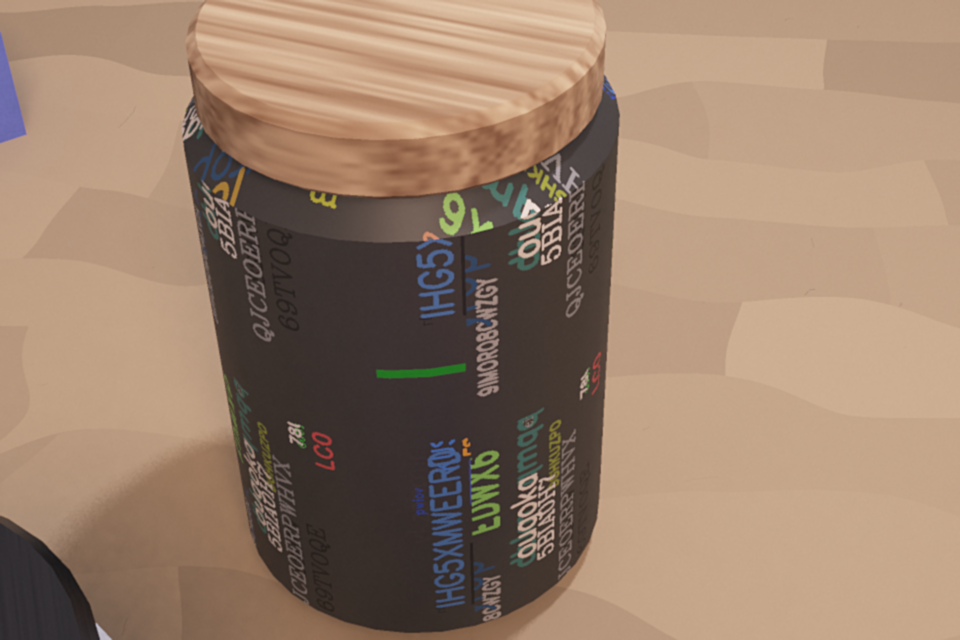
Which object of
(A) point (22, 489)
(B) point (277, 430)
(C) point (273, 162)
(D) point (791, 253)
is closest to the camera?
(C) point (273, 162)

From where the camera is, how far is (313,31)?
257mm

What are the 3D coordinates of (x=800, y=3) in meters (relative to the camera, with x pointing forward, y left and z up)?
(0.530, -0.116, 0.115)

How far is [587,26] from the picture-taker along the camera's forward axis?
257mm

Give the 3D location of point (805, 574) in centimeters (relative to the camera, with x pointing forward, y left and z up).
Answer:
(32.7, -7.3, -5.7)

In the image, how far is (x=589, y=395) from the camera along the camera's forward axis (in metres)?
0.294

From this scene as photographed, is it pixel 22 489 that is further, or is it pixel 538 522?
pixel 22 489

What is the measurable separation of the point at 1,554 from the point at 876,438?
23.8 cm

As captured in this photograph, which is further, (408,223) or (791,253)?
(791,253)

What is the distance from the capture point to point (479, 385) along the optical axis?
26.7 centimetres

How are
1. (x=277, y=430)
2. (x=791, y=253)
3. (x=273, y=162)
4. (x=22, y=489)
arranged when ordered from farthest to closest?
1. (x=791, y=253)
2. (x=22, y=489)
3. (x=277, y=430)
4. (x=273, y=162)

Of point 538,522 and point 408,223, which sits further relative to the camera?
point 538,522

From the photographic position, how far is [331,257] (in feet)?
0.808

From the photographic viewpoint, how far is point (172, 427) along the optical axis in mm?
366

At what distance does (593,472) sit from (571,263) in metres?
0.067

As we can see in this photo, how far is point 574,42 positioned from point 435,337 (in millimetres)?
56

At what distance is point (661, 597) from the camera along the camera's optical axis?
32.2cm

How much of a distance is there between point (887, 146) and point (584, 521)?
0.200 m

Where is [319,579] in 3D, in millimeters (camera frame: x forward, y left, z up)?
(306, 34, -54)

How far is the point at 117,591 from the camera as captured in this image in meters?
0.326

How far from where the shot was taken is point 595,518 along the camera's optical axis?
0.330 m

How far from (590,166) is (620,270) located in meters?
0.157

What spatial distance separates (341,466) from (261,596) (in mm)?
60
